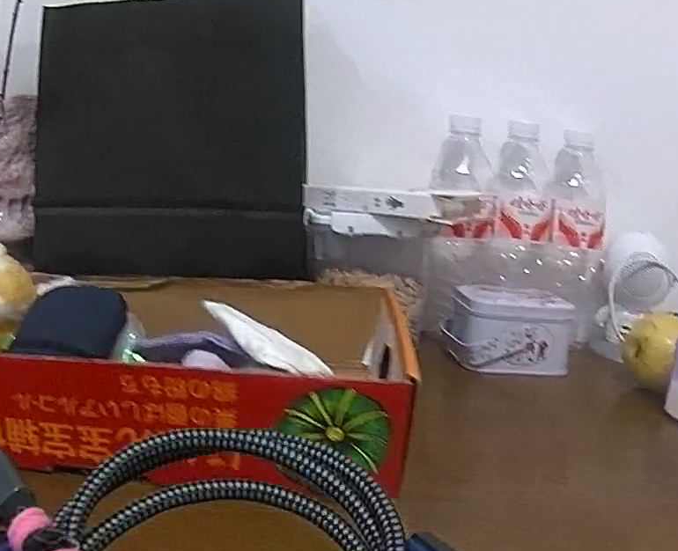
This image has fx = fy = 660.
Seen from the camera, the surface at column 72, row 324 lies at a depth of 39.0 cm.
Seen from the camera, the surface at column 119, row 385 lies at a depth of 30.9 cm.
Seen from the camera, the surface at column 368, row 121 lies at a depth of 66.2 cm.
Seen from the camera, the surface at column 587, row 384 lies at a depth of 54.8 cm.
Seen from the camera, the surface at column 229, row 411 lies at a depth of 31.1 cm.
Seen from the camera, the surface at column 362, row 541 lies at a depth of 14.0 cm.
